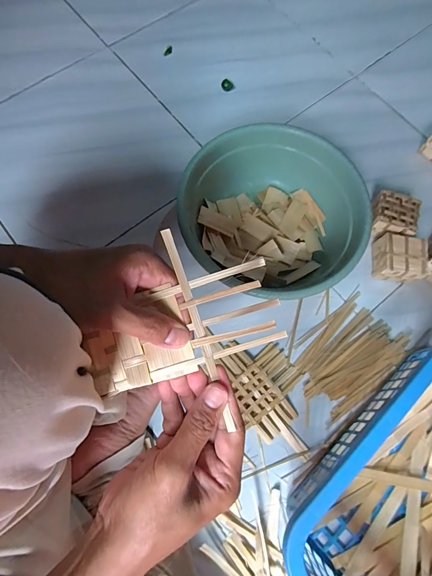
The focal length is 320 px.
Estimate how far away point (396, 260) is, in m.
0.543
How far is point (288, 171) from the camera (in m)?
0.496
